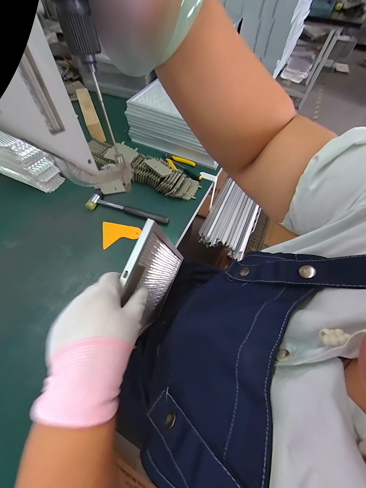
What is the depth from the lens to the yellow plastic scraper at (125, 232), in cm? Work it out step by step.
Edge pixels: (102, 232), (141, 232)
Actual size parallel to the image plane ≈ 10.7 cm
Size in the image = 141 − 102 = 39 px
Focal length ≈ 180 px
Depth = focal length × actual size / size in the image = 180 × 10.7 / 39 = 49.4 cm
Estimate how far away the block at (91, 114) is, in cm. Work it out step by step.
Edge pixels: (81, 88), (101, 141)
Actual size parallel to the image plane ≈ 22.2 cm
Size in the image = √((101 − 81)² + (141 − 88)²) = 57 px
Depth = focal length × actual size / size in the image = 180 × 22.2 / 57 = 70.1 cm
